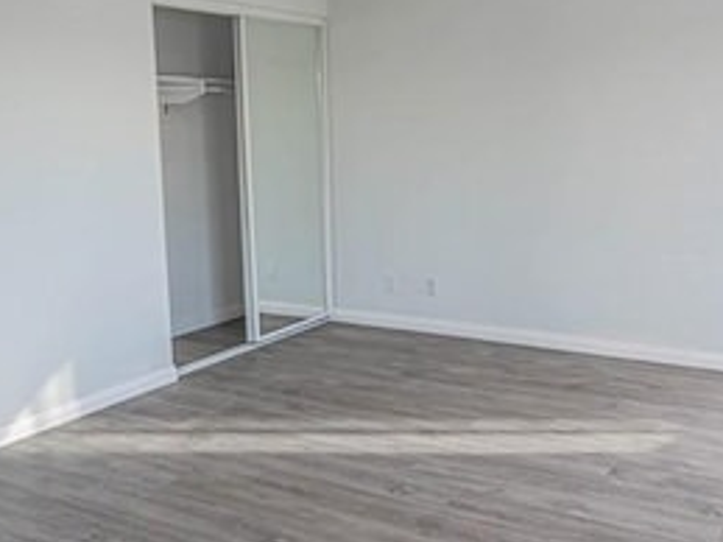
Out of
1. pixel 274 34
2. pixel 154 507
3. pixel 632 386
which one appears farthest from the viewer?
pixel 274 34

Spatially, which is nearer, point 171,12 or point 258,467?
point 258,467

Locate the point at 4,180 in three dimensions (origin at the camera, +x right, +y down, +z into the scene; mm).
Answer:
(-1565, -414, 4167)

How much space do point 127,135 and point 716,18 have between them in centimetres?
317

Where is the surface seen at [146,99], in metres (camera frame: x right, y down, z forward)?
(-1.10, -0.91, 4.80)

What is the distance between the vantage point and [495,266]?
566 centimetres

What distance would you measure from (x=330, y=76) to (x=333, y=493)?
10.8 feet

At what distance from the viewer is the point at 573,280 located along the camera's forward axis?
5366 millimetres

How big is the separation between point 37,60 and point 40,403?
5.27ft

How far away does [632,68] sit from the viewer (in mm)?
4904

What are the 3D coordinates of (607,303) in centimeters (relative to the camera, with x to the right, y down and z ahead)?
(149, 19, 526)

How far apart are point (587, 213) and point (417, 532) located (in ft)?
8.50

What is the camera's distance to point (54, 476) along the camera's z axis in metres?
3.95

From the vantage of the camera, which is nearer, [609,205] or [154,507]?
[154,507]

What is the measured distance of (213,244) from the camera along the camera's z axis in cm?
636

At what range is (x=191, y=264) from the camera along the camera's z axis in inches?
245

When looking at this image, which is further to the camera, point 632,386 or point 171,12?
point 171,12

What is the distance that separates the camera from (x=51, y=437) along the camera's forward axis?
440 centimetres

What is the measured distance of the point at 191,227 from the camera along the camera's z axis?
6.19 meters

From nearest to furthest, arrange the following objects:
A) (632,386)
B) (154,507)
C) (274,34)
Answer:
1. (154,507)
2. (632,386)
3. (274,34)

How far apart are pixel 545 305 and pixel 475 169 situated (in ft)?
3.18

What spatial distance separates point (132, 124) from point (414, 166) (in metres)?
1.89

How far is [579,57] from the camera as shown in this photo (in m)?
5.07
